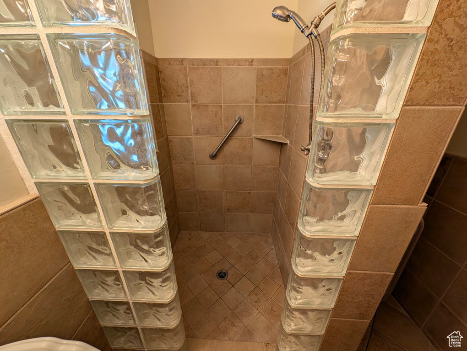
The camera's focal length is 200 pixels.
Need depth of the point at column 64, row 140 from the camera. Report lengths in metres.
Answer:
around 0.397 meters
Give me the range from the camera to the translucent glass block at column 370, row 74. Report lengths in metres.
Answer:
around 0.356 meters
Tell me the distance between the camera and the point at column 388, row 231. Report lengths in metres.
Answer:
around 0.445 meters
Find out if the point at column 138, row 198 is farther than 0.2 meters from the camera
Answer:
yes
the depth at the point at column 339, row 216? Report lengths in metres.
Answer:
around 0.454 meters
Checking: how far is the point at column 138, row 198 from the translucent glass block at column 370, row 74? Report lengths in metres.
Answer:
around 0.516 meters
